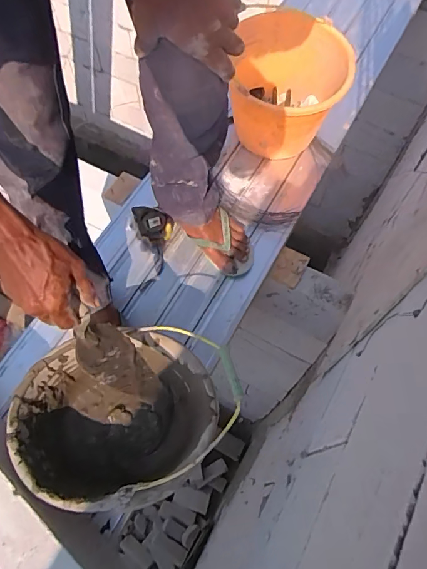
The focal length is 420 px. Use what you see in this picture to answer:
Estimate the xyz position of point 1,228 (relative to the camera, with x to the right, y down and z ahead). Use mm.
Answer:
(-217, -57, 431)

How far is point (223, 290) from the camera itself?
0.918m

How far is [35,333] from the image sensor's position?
33.55 inches

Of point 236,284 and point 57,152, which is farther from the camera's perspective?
point 236,284

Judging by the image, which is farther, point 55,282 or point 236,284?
point 236,284

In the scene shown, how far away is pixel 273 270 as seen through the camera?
969 mm

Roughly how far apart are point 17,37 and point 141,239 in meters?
0.517

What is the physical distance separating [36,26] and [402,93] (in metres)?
2.144

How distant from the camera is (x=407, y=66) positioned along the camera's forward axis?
2.121 metres

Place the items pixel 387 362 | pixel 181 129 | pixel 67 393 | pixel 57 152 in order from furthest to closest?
pixel 67 393 > pixel 181 129 > pixel 57 152 > pixel 387 362

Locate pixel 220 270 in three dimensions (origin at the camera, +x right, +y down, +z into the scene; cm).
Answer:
(1.6, -3.0, 91.5)

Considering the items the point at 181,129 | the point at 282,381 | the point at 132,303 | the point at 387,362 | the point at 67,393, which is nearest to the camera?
the point at 387,362

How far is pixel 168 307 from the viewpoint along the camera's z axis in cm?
89.9

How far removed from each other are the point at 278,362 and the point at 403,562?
120.8 cm

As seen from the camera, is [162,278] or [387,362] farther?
[162,278]

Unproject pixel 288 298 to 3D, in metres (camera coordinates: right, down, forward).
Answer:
(0.181, 0.035, 1.003)

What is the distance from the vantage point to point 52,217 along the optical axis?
2.082 ft

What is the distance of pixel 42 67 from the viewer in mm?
492

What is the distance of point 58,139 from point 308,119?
614mm

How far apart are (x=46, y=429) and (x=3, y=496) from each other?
0.356 ft

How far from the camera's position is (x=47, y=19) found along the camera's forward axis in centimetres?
49.2

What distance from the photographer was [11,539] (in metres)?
0.541

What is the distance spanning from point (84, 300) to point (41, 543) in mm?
331
